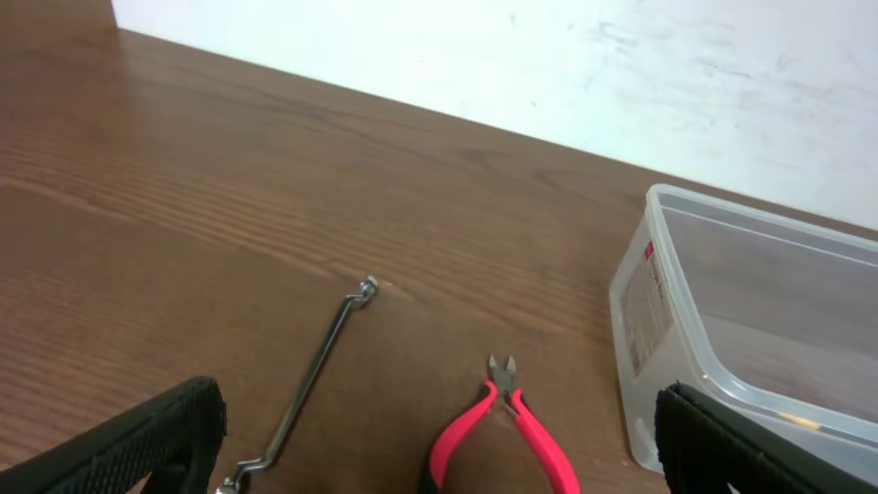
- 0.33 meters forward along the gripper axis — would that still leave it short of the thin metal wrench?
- no
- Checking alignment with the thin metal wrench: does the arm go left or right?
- left
